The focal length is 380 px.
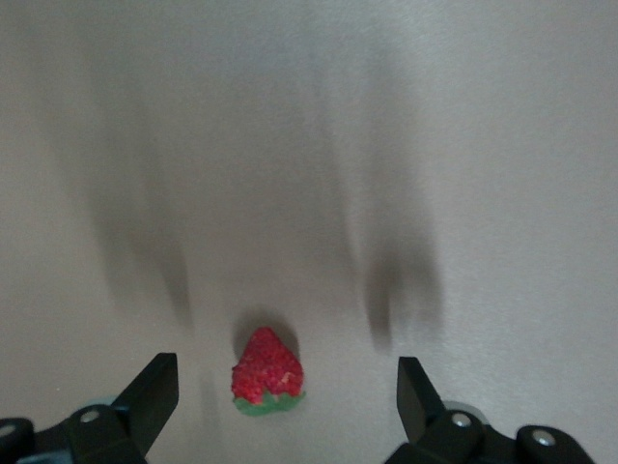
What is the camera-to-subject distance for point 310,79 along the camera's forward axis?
0.157m

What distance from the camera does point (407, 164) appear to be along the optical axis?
156 mm

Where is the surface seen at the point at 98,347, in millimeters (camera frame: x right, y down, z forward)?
(-105, 55, 183)

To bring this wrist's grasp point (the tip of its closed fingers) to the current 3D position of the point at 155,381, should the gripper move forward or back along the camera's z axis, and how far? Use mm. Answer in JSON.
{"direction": "back", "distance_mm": 35}

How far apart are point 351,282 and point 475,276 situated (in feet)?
0.173

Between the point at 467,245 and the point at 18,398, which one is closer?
the point at 467,245

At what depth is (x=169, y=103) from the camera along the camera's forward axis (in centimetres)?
16.5

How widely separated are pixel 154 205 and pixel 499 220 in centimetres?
15.1

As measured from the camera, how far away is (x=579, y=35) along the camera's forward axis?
142mm

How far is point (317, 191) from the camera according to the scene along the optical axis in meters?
0.162

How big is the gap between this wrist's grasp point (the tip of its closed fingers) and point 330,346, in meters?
0.023

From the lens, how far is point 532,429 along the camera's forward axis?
3.93 inches

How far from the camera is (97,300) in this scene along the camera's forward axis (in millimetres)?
180

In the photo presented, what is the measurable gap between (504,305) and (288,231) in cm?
9.8

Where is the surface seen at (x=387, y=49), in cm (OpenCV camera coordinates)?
(3.1, -7.6, 15.2)

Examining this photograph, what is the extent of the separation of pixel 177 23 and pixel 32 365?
18.1cm

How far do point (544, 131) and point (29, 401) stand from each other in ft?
0.896

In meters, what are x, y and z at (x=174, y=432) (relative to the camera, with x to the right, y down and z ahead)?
(-0.068, 0.097, 0.183)

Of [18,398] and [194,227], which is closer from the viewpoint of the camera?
[194,227]

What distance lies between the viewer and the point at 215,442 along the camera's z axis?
0.595ft

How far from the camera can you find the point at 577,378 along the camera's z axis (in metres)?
0.157

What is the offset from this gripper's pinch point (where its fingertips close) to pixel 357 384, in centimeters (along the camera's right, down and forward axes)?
(3.1, 0.5, 0.6)

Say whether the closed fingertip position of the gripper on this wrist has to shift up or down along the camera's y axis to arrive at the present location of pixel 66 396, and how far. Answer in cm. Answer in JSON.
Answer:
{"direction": "down", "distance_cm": 1.9}

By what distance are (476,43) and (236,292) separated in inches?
5.72
